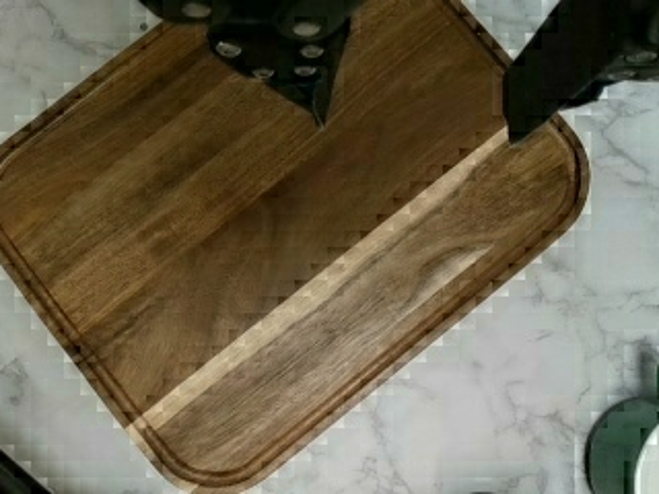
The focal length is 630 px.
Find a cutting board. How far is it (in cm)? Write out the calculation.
Position in the image: (241, 252)
Opposite edges: (75, 358), (480, 27)
Apparent size = sqrt((480 - 75)^2 + (358 - 27)^2) = 523 px
Physical size ≈ 39.0 cm
Distance from the camera = focal length * physical size / apparent size = 630 * 39.0 / 523 = 47.0 cm
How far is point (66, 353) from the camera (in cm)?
46.8
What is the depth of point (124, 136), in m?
0.476
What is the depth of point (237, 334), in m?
0.460
